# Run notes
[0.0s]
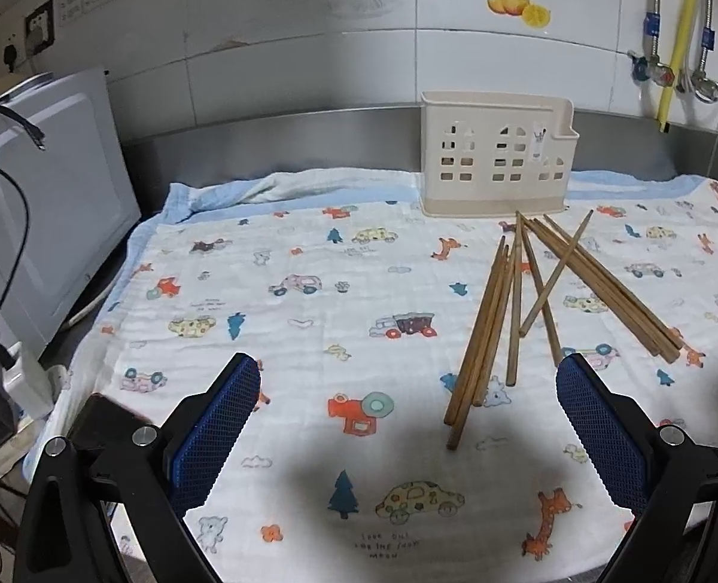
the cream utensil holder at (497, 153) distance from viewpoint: 36.9 centimeters.
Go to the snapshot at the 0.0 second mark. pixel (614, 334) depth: 26.4 centimeters.
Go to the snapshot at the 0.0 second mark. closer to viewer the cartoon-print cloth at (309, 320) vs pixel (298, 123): The cartoon-print cloth at (309, 320).
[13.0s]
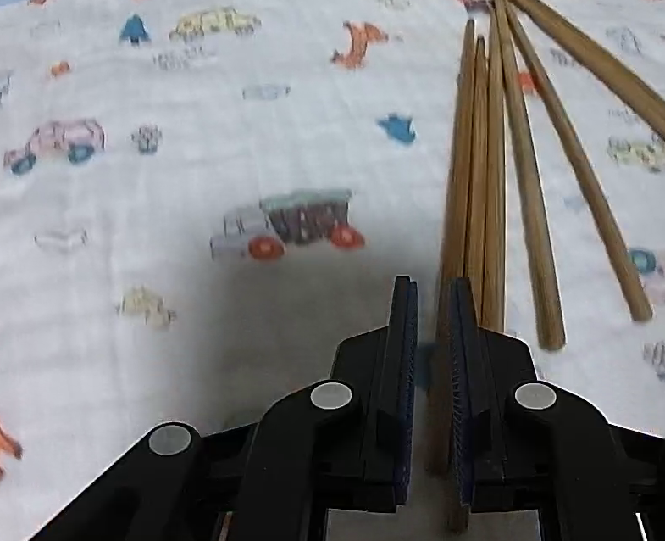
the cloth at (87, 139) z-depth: 20.8 centimeters.
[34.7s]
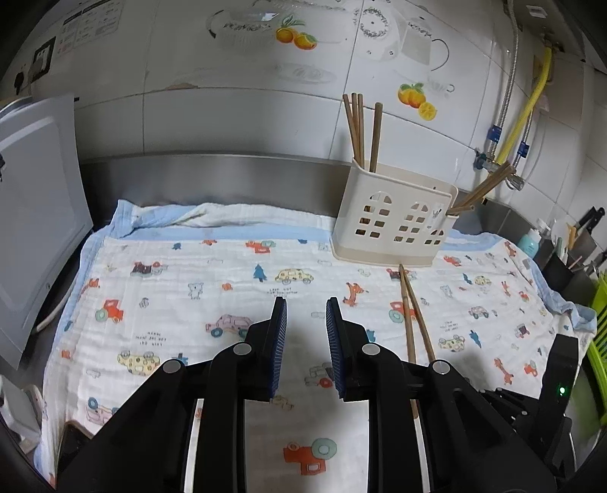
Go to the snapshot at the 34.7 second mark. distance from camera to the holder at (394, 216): 30.7 centimeters.
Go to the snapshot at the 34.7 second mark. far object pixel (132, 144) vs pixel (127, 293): Pixel (132, 144).
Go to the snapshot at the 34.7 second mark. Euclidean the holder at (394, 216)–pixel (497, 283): 32.4 centimeters.
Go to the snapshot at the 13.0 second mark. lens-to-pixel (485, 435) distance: 7.9 centimeters.
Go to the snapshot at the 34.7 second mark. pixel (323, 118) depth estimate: 34.5 centimeters.
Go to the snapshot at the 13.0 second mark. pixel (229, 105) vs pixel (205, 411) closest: Pixel (205, 411).
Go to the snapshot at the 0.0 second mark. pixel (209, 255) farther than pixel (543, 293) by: 10.9 centimeters.
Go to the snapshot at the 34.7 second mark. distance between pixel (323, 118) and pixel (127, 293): 38.6 centimeters.
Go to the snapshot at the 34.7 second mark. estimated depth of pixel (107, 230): 28.7 centimeters.
